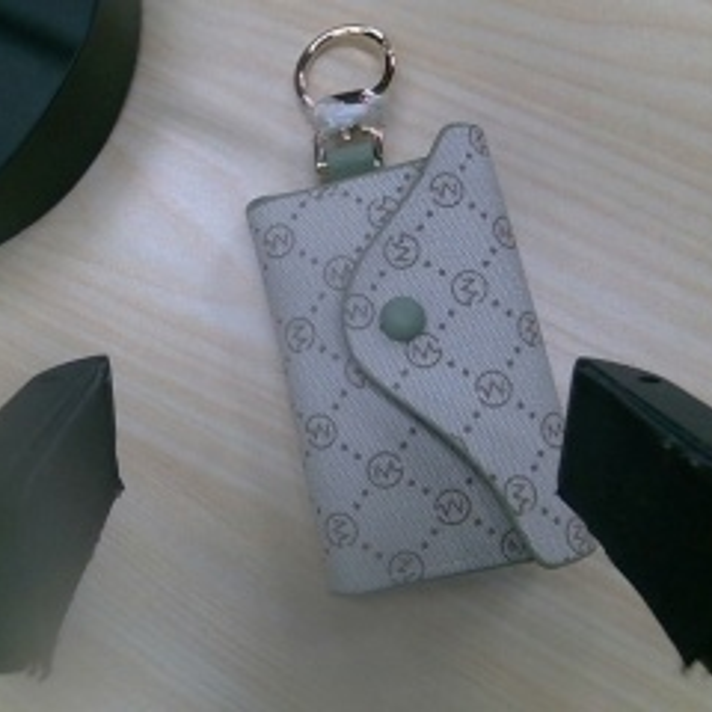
(1) Does the grey patterned key pouch at pixel (419, 375) fit in 8.9 centimetres of space side to side? (Y/N)
Solution: Y.
(2) Length of the grey patterned key pouch at pixel (419, 375) (longest side)? Roughly is fine. Write numbers in words.
Solution: Ten centimetres.
(3) Tell me the distance from the viewpoint to the grey patterned key pouch at pixel (419, 375). Roughly is fine. Write numbers in words.
Solution: Fifteen centimetres.
